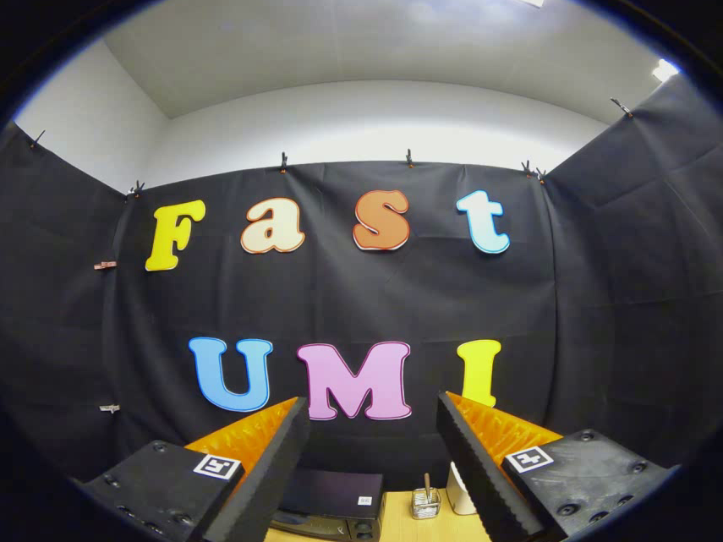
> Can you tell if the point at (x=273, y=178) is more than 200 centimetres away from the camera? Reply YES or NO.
NO
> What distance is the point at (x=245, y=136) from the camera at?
Somewhere near 127.8 centimetres.
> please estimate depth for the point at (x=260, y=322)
Close to 82.4 centimetres.
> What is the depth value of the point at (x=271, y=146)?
Somewhere near 123.3 centimetres.
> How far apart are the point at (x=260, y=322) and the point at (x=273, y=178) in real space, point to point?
Roughly 61.4 centimetres.
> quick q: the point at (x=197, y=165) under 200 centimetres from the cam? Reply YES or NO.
YES
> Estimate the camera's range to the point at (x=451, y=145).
It's 120.0 centimetres away.
